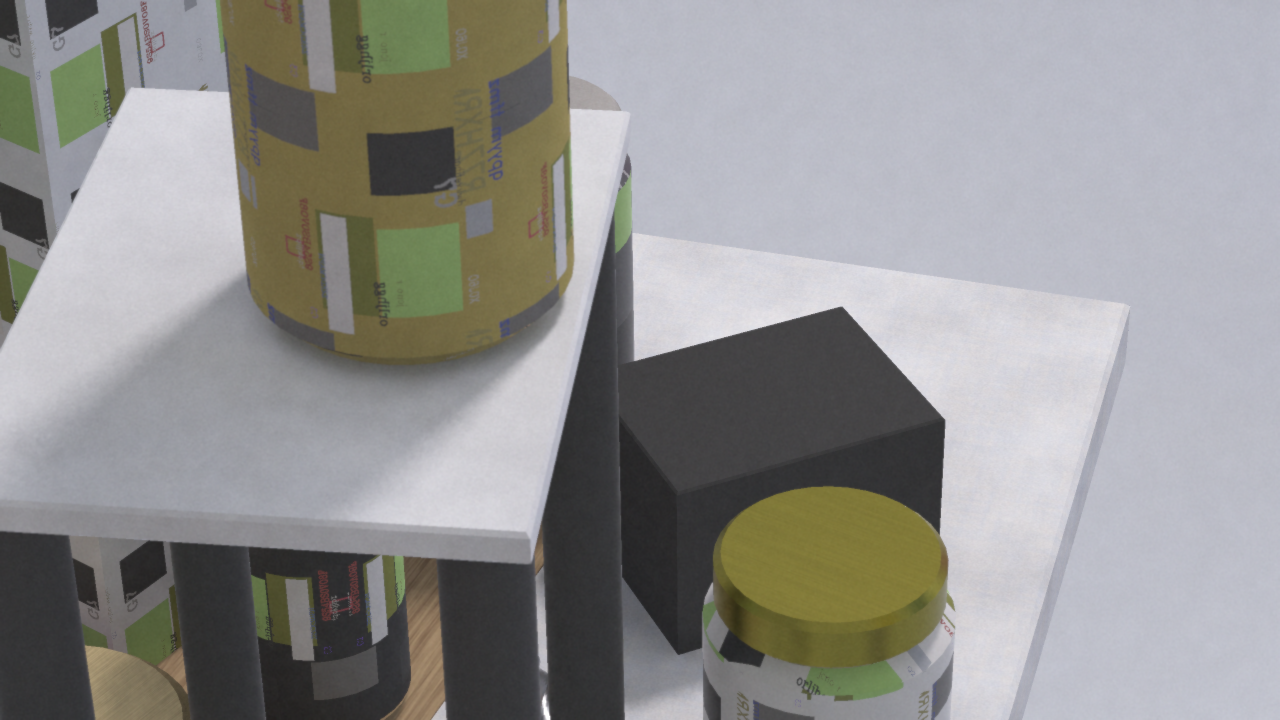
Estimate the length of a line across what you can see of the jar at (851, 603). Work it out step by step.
Real size ≈ 6.5 cm
Edges: (704, 603), (953, 603)
Size in the image = 953 - 704 = 249 px
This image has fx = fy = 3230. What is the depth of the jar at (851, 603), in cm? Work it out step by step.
Distance from the camera = focal length × real size / size in the image = 3230 × 6.5 / 249 = 84.3 cm
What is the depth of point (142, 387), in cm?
67.4
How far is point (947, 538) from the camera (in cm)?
105.9
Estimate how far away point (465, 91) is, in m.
0.639
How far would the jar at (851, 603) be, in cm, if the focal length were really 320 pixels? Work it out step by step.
Distance from the camera = focal length × real size / size in the image = 320 × 6.5 / 249 = 8.4 cm
